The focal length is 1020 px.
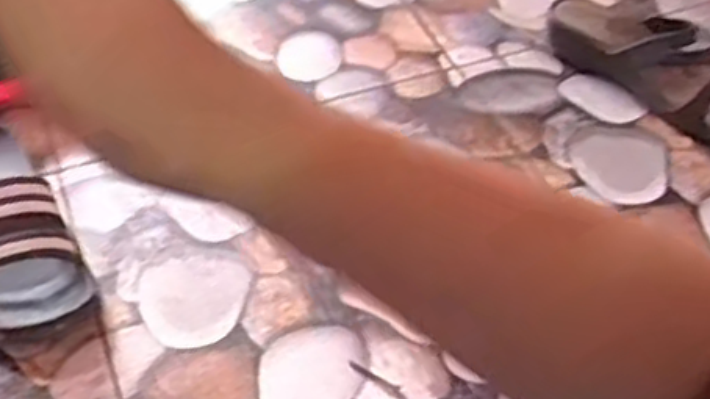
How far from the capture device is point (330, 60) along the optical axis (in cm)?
104.5

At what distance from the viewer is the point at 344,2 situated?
1121 mm

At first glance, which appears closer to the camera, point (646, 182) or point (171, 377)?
point (171, 377)

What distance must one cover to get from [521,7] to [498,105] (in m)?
0.177

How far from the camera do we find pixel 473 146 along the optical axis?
94.3 centimetres

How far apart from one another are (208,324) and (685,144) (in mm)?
463

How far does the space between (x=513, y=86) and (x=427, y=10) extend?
161mm

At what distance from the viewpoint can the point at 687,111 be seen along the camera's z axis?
3.038ft

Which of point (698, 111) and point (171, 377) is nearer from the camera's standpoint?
point (171, 377)

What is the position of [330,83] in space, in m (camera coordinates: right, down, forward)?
(-0.023, -0.114, 1.012)

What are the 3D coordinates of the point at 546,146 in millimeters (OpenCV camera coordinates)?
(178, -49, 938)

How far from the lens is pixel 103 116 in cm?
25.4

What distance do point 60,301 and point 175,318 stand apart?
0.088 meters

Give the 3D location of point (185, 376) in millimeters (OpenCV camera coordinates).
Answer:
(-127, 132, 773)

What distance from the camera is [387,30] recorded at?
1.098 meters

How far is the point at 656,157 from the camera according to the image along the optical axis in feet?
3.016

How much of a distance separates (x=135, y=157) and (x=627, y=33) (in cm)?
82.6

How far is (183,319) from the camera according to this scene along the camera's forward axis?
808 mm

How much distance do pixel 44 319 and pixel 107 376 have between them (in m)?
0.068

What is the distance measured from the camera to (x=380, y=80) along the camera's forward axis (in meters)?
1.019
